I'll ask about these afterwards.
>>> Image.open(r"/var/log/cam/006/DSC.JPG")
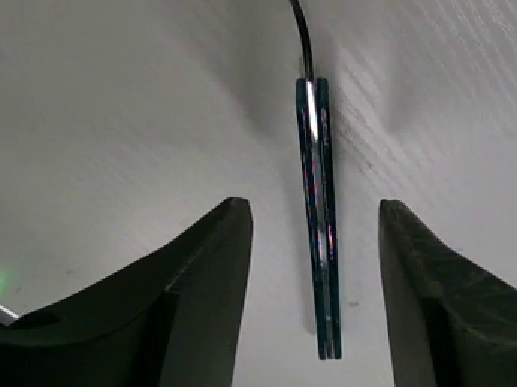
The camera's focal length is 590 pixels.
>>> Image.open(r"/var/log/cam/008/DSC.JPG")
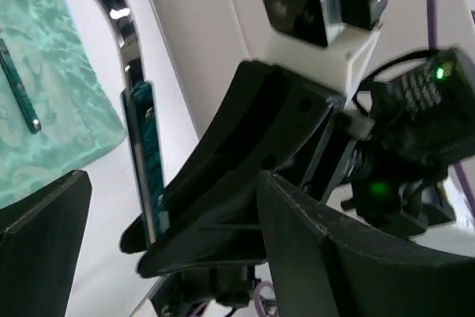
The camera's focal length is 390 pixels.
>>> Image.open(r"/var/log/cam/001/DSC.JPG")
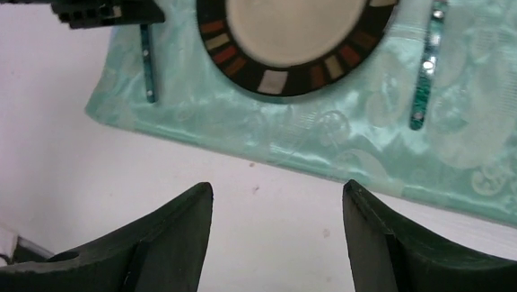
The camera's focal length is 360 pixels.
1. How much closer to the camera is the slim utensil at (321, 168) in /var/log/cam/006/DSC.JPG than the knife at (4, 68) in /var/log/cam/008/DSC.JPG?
28.3 centimeters
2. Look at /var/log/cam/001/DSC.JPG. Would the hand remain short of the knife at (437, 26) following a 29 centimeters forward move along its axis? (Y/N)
N
